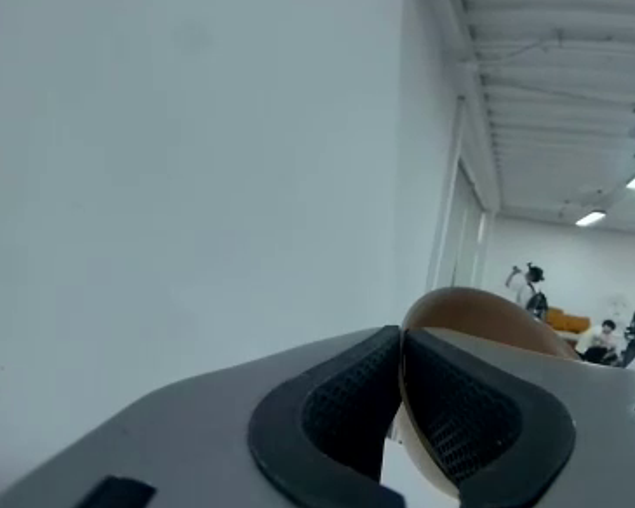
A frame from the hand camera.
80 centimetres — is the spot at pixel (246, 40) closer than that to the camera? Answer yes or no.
yes
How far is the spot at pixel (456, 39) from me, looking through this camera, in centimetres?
around 93.8 centimetres
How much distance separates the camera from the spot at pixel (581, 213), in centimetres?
around 292.2 centimetres
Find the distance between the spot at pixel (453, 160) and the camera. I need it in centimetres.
around 150.5 centimetres
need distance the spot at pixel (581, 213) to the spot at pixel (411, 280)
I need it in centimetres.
around 416.8 centimetres
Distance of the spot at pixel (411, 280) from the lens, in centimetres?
around 138.6 centimetres
